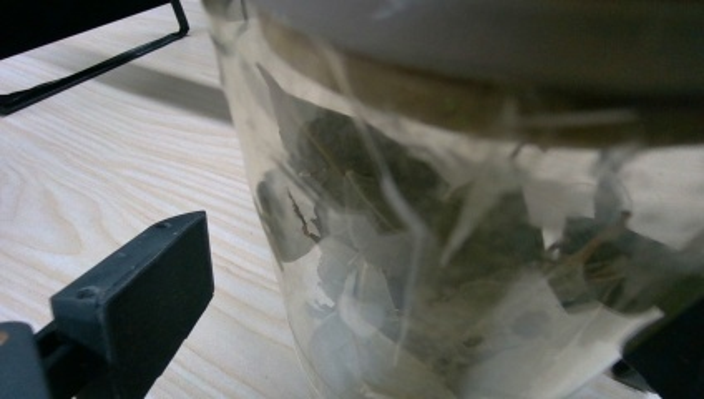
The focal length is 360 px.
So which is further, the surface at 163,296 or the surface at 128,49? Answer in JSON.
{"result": "surface at 128,49"}

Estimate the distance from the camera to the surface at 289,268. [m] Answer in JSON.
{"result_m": 0.186}

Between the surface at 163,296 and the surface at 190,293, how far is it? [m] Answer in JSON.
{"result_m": 0.009}

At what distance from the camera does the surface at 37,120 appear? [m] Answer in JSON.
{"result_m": 0.280}

